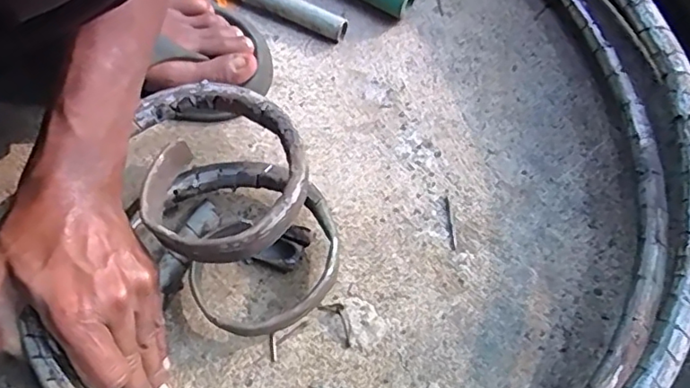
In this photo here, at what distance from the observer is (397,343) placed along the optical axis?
40.0 cm

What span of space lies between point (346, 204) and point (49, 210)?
0.210 m

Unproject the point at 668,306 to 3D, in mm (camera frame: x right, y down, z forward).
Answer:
(198, 69, 337)

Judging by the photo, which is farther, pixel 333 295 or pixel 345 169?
pixel 345 169

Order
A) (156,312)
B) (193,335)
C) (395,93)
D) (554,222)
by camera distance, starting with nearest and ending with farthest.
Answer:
(156,312), (193,335), (554,222), (395,93)

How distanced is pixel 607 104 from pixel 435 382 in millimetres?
294

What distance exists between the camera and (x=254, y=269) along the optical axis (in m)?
0.420

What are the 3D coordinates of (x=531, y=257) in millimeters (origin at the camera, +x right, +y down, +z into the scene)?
(145, 49, 431)

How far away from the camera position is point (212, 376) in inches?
15.22

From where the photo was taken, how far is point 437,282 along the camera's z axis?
1.382 feet

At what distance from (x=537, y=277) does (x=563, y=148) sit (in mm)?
121

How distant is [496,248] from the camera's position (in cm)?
43.4

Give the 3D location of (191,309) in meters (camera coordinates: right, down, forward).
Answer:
(-0.110, 0.083, 0.405)

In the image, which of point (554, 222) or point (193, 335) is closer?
point (193, 335)

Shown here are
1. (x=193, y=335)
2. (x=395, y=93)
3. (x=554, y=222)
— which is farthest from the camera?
(x=395, y=93)

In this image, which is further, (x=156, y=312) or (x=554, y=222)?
(x=554, y=222)

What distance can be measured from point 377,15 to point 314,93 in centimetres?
10.2

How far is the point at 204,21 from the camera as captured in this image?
46.6cm

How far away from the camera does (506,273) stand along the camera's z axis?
0.425m

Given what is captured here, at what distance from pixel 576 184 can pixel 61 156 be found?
381 mm

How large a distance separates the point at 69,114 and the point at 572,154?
0.381m

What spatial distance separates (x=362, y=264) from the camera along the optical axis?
42.4cm

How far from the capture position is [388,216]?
443 millimetres
